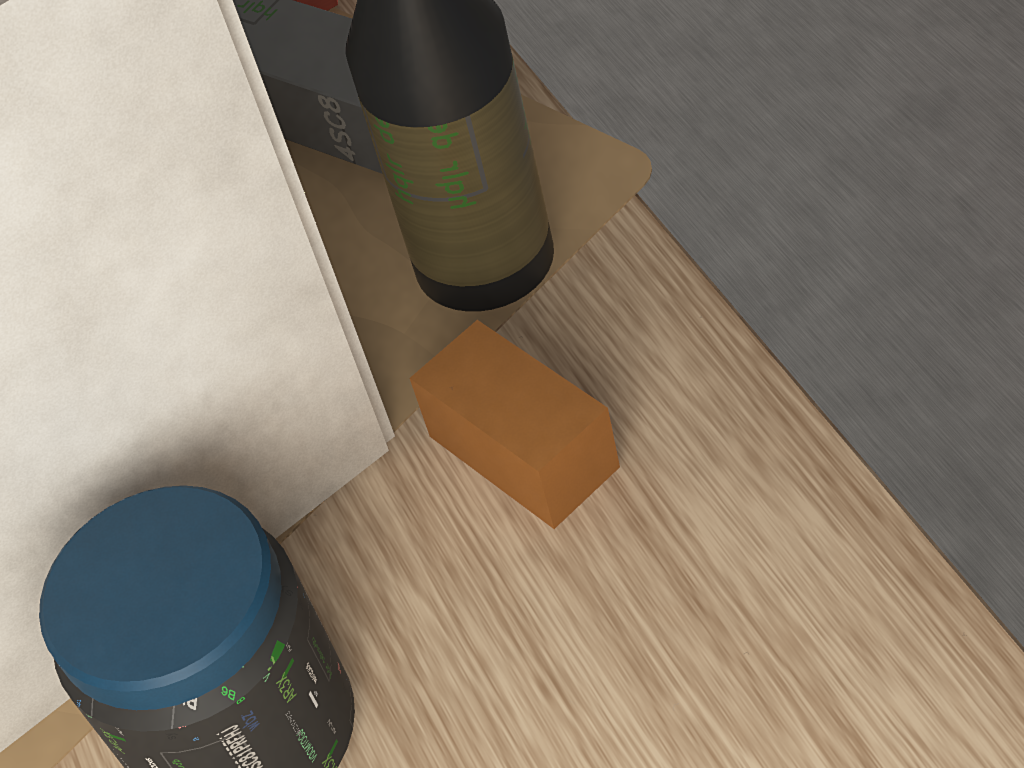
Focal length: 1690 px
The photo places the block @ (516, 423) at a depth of 0.58 m.
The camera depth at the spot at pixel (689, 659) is 0.55 m.
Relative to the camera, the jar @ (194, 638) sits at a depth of 0.47 m.
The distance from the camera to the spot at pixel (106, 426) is 0.52 m.
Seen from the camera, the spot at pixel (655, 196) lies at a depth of 1.54 m.
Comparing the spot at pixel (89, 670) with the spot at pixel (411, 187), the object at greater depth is the spot at pixel (411, 187).
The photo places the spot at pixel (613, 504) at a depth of 0.59 m.
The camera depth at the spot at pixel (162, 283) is 0.51 m.
